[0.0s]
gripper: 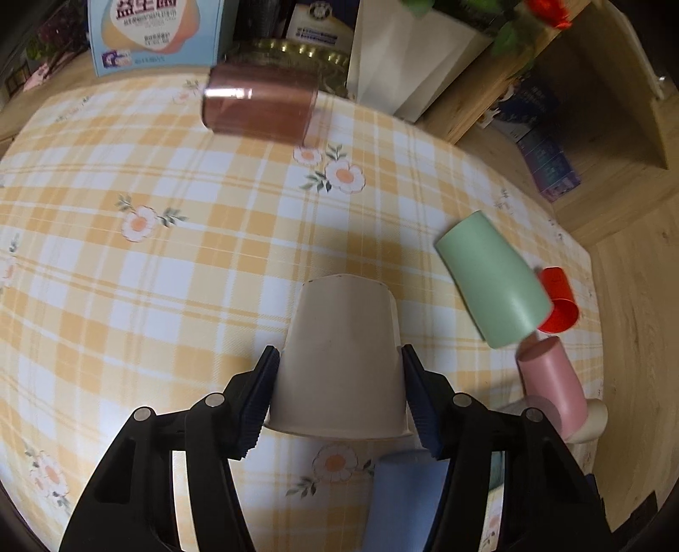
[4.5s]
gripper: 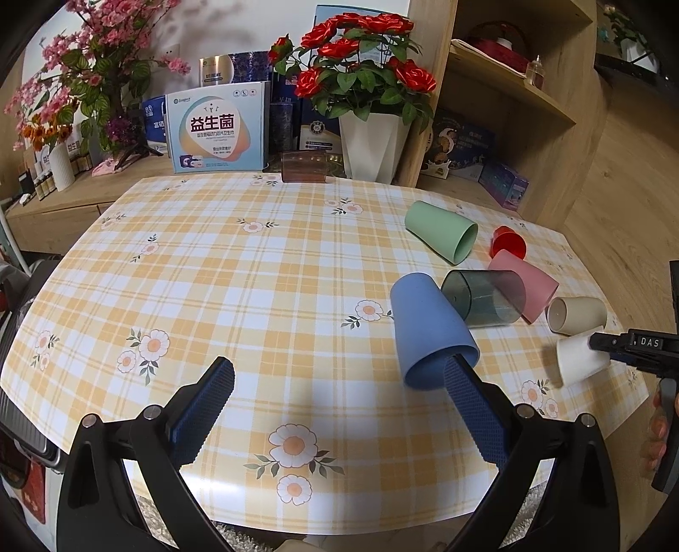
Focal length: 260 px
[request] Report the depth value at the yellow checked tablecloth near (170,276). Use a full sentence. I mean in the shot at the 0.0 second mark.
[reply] The range from the camera to the yellow checked tablecloth near (170,276) is 0.145 metres.
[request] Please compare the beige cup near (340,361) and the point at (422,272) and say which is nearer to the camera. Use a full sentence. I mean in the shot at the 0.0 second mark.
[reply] Between the beige cup near (340,361) and the point at (422,272), the one that comes first in depth is the beige cup near (340,361).
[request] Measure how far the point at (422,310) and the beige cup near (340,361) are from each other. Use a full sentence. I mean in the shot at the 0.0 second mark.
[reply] The distance of the point at (422,310) from the beige cup near (340,361) is about 0.130 metres.
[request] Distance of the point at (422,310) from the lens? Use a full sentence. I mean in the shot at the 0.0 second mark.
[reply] The distance between the lens and the point at (422,310) is 0.200 metres.
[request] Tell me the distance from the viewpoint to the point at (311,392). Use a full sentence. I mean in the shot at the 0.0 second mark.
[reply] The point at (311,392) sits 0.083 metres from the camera.
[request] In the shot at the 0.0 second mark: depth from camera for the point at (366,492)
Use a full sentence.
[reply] The point at (366,492) sits 0.139 metres from the camera.
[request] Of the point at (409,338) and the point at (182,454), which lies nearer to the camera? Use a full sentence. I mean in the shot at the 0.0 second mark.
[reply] Looking at the point at (409,338) and the point at (182,454), the camera sits closer to the point at (182,454).
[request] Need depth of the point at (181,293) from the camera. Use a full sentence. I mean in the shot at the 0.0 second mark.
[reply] Measured from the camera, the point at (181,293) is 0.145 metres away.
